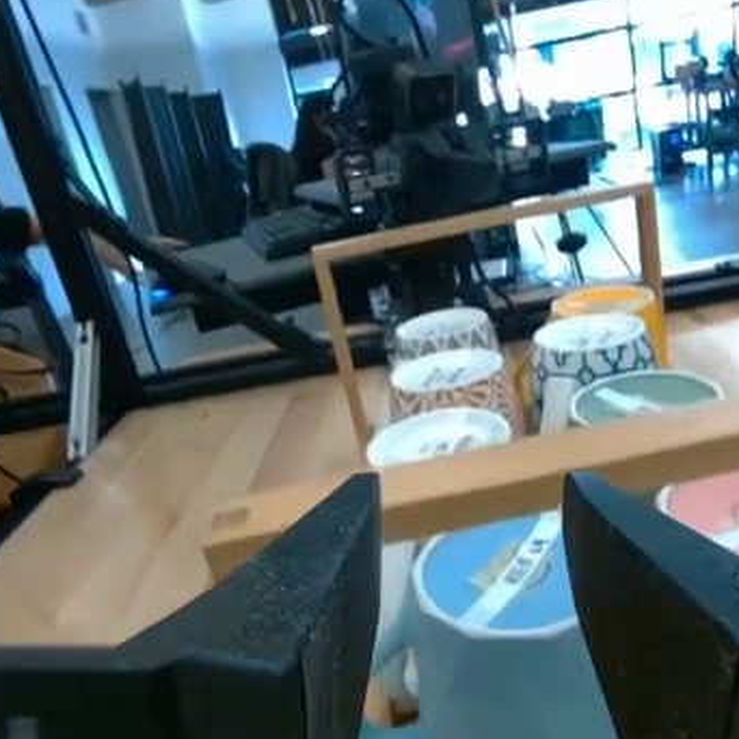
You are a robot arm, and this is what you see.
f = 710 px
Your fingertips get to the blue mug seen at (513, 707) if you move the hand 0.7 in right, 4.2 in down and 2.5 in forward.
